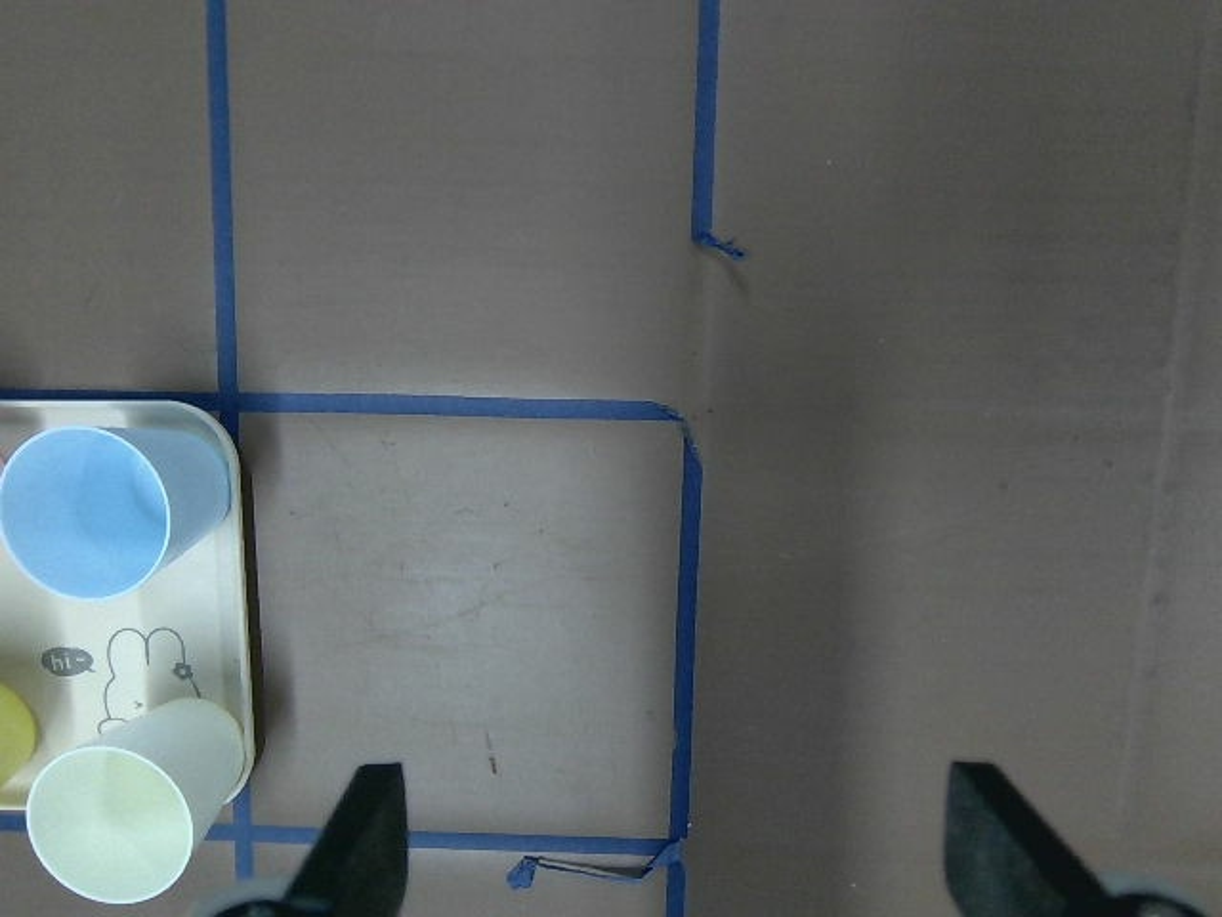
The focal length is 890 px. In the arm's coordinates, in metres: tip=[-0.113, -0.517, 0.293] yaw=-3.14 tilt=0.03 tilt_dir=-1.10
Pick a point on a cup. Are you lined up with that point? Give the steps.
Cup: at (121, 810)
Where the gripper would land: (652, 522)
Offset right in the image: about -0.276 m
Offset up in the image: about -0.142 m
Image right, in the arm's axes = (cos(yaw), sin(yaw)) = (cos(-3.14), sin(-3.14)) = (-1.000, -0.002)
Image up, in the arm's axes = (-sin(yaw), cos(yaw)) = (0.002, -1.000)
Move = offset right * image right + offset up * image up = -0.276 * (-1.000, -0.002) + (-0.142) * (0.002, -1.000) = (0.276, 0.143) m
Target = tip + move = (-0.113, -0.517) + (0.276, 0.143) = (0.163, -0.374) m
Distance to move = sqrt(0.276^2 + 0.143^2) = 0.311 m
Lined up (within 0.02 m)? 0.311 >= 0.02, so no
